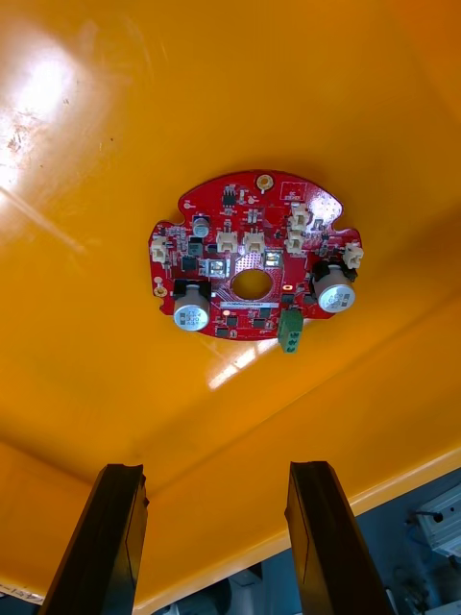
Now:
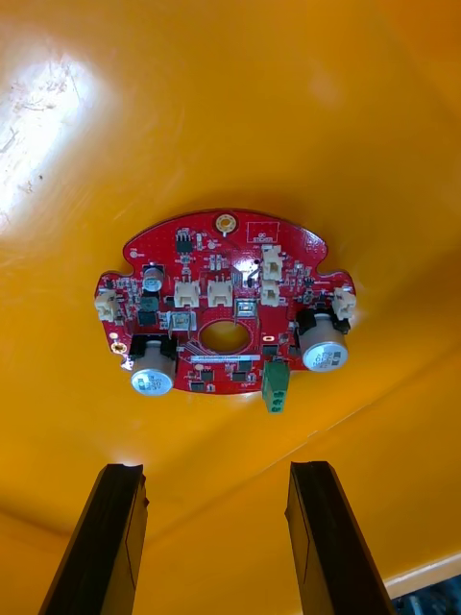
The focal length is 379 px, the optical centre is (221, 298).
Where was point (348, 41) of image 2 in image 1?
[367, 43]
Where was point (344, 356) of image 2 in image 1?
[352, 298]
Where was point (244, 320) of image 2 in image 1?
[270, 269]
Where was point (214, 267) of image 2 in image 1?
[251, 220]
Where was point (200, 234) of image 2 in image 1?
[243, 191]
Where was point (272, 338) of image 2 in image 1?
[290, 287]
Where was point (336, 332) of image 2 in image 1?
[346, 278]
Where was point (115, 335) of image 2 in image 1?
[160, 279]
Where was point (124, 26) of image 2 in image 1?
[195, 20]
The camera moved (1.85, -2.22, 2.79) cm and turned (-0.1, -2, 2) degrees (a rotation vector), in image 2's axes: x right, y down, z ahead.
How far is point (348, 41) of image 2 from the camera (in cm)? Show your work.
Same point in image 1: (367, 43)
Lens distortion: small
Without the rotation = (367, 43) rotated by (0.1, 2, -2) degrees = (373, 33)
Parallax in x = 373 − 348 = 25 px
Pixels from centre = 373 − 221 = 152 px
Depth = (focal length × move right − pixels from centre × move ahead) / parallax = (379 × 1.85 − 152 × 2.79) / 25 = (701.15 − 424.08) / 25 = 277.07 / 25 = 11.1 cm
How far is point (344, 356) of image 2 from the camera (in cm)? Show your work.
Same point in image 1: (352, 298)
Lens distortion: small
Without the rotation = (352, 298) rotated by (0.1, 2, -2) degrees = (367, 292)
Parallax in y = 292 − 356 = -64 px
Pixels from centre = 292 − 298 = -6 px
Depth = (focal length × move down − pixels from centre × move ahead) / parallax = (379 × (-2.22) − (-6) × 2.79) / (-64) = (-841.38 − (-16.74)) / (-64) = -824.64 / (-64) = 12.9 cm
